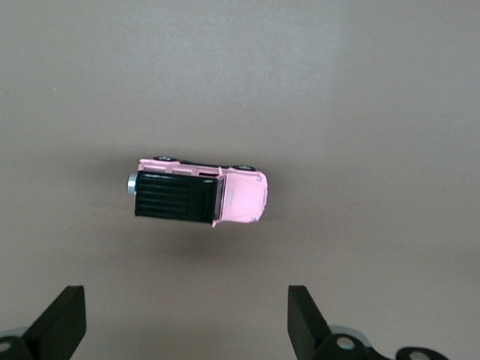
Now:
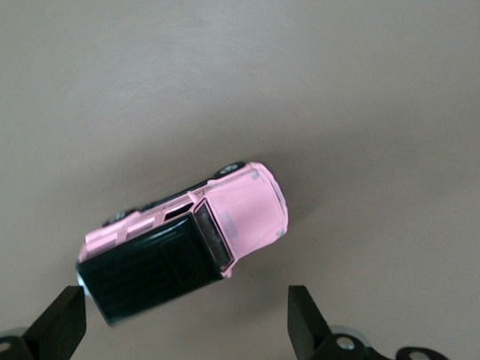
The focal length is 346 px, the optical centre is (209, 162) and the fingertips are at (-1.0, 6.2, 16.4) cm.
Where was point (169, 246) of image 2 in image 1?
[195, 190]
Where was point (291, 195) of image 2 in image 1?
[270, 201]
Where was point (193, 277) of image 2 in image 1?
[197, 215]
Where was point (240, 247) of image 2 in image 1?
[228, 213]
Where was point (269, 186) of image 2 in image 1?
[263, 189]
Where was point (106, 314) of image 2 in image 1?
[137, 207]
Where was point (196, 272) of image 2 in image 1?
[201, 213]
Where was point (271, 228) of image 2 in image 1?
[250, 213]
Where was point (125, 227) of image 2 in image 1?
[171, 166]
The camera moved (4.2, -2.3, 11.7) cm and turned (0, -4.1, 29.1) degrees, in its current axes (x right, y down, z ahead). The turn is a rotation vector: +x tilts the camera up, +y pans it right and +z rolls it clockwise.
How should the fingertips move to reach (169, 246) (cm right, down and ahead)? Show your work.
In image 1: (195, 190)
Lens distortion: small
With the camera's turn undone = (195, 190) rotated by (0, 4.1, -29.1) degrees = (234, 187)
Parallax in x = 234 − 169 = 65 px
Pixels from centre = 234 − 209 = 25 px
Depth = (focal length × move right − pixels from centre × move ahead) / parallax = (346 × 4.2 − 25 × 11.7) / 65 = (1453.2 − 292.5) / 65 = 1160.7 / 65 = 17.9 cm
Right of the camera = (x − centre x) × depth / focal length = (169 − 209) × 17.9 / 346 = -2.1 cm
Down from the camera = (y − centre y) × depth / focal length = (246 − 162) × 17.9 / 346 = 4.3 cm
From the fingertips = (right, down, depth) − fingertips = (-2.1, 4.3, 17.9) − (-1.0, 6.2, 16.4) = (-1.1, -1.9, 1.5) cm
Between the fingers? no
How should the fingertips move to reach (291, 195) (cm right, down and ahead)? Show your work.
In image 1: (270, 201)
Lens distortion: small
With the camera's turn undone = (270, 201) rotated by (0, 4.1, -29.1) degrees = (306, 160)
Parallax in y = 160 − 195 = -35 px
Pixels from centre = 160 − 162 = -2 px
Depth = (focal length × move down − pixels from centre × move ahead) / parallax = (346 × (-2.3) − (-2) × 11.7) / (-35) = (-795.8 − (-23.4)) / (-35) = -772.4 / (-35) = 22.1 cm
Right of the camera = (x − centre x) × depth / focal length = (291 − 209) × 22.1 / 346 = 5.2 cm
Down from the camera = (y − centre y) × depth / focal length = (195 − 162) × 22.1 / 346 = 2.1 cm
From the fingertips = (right, down, depth) − fingertips = (5.2, 2.1, 22.1) − (-1.0, 6.2, 16.4) = (6.2, -4.1, 5.7) cm
Between the fingers? no
